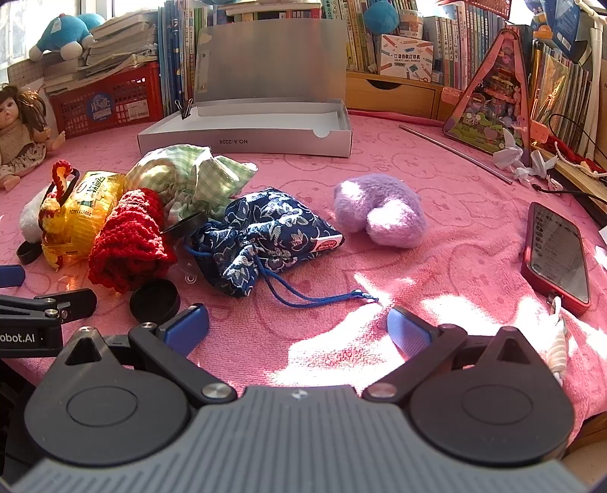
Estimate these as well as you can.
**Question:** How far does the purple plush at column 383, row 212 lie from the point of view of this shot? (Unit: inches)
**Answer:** About 7.8 inches.

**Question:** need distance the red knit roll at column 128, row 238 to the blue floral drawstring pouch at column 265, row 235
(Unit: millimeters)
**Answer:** About 84 millimeters.

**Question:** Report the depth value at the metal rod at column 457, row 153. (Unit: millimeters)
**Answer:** About 391 millimeters.

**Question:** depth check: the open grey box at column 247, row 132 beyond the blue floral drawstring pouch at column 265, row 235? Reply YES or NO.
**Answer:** YES.

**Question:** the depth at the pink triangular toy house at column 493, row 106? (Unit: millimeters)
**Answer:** About 379 millimeters.

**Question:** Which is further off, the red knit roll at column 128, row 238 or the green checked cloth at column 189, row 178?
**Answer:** The green checked cloth.

